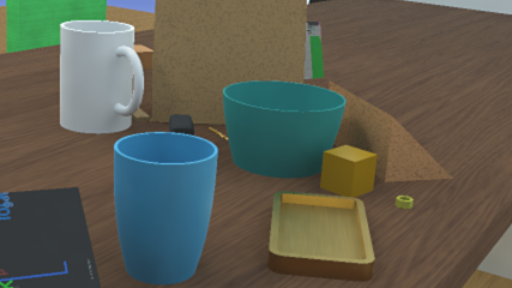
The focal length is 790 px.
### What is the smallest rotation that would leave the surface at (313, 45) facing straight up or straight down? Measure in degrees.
76 degrees

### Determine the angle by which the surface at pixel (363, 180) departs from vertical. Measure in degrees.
0 degrees

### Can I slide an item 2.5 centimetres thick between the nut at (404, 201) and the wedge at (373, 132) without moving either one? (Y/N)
Y

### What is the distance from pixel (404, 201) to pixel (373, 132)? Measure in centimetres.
10.0 centimetres

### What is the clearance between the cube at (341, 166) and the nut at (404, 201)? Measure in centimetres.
3.1 centimetres

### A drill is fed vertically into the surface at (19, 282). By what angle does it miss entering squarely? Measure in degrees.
29 degrees

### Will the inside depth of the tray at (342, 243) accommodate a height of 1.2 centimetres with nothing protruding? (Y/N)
N

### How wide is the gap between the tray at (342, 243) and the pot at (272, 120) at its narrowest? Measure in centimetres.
6.3 centimetres

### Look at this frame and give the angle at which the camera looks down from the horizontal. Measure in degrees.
17 degrees

